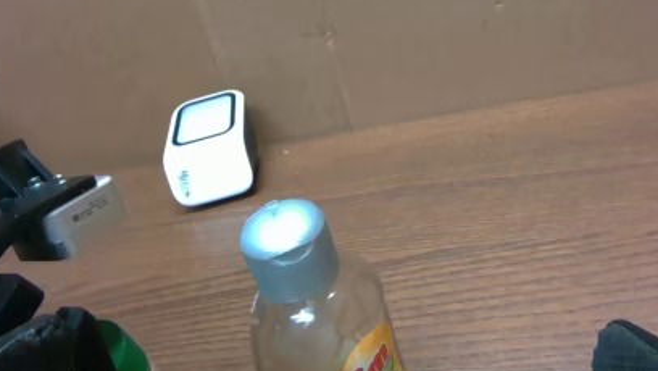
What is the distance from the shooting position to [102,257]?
1.782ft

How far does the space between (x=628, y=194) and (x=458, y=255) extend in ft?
0.463

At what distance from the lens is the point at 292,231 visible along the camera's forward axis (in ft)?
0.580

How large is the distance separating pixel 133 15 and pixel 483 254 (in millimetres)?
508

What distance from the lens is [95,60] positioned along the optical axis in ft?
2.252

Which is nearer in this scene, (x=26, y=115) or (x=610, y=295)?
(x=610, y=295)

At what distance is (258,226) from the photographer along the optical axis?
0.181 metres

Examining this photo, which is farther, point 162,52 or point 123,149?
point 123,149

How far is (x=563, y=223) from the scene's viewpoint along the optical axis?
39.0 centimetres

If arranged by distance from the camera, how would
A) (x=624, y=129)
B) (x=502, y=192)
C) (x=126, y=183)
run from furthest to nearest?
1. (x=126, y=183)
2. (x=624, y=129)
3. (x=502, y=192)

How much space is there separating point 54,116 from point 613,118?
0.720 metres

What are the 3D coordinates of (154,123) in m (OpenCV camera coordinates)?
(-0.239, -0.086, 0.719)

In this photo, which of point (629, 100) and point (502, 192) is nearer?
point (502, 192)

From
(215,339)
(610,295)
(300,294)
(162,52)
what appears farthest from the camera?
(162,52)

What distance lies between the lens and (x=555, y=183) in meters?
0.434

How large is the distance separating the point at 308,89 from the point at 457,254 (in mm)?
320

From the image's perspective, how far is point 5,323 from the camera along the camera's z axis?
195mm

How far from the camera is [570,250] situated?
1.192ft

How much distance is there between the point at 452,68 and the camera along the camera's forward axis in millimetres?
581

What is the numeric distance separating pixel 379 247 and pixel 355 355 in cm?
23.7

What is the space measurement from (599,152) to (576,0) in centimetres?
17.0

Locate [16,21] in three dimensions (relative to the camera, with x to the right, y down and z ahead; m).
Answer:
(-0.410, -0.216, 0.684)

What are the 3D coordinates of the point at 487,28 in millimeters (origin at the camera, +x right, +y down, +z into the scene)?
(171, -169, 548)
